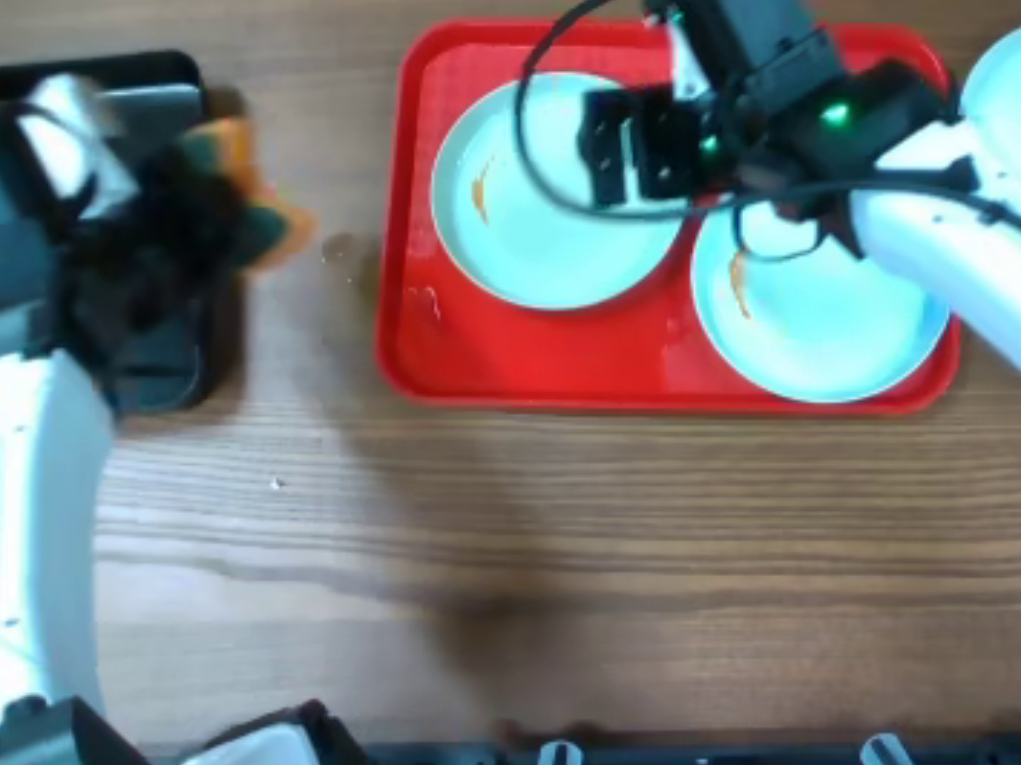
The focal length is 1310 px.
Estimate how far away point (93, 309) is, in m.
0.584
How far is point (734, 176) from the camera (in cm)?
70.2
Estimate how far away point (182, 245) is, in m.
0.711
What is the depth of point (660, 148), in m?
0.730
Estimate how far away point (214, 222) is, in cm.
70.5
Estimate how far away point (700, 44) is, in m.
0.642
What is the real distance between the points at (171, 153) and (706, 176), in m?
0.290
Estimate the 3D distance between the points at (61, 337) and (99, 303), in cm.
4.8
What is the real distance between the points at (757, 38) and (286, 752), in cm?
42.0
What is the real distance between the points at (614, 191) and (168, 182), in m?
0.240
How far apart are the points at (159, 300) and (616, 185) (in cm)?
25.5
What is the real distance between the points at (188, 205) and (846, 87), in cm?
36.0
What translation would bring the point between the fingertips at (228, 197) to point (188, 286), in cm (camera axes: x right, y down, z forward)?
0.8, 5.7, -8.6
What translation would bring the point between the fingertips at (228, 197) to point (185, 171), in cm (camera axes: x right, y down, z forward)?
1.3, -0.5, -10.2
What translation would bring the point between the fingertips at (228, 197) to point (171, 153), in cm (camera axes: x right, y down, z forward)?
0.5, -1.4, -10.2
